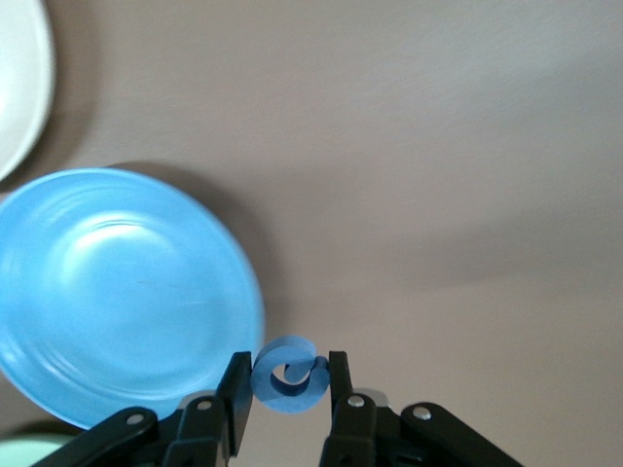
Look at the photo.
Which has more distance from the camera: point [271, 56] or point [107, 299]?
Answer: point [107, 299]
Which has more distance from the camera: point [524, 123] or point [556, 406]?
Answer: point [556, 406]
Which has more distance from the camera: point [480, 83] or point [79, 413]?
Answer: point [79, 413]
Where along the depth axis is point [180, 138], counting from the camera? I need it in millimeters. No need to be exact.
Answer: about 246 mm
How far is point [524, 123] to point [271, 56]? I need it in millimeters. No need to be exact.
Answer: about 162 mm
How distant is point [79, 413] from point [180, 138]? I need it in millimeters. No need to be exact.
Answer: about 220 mm
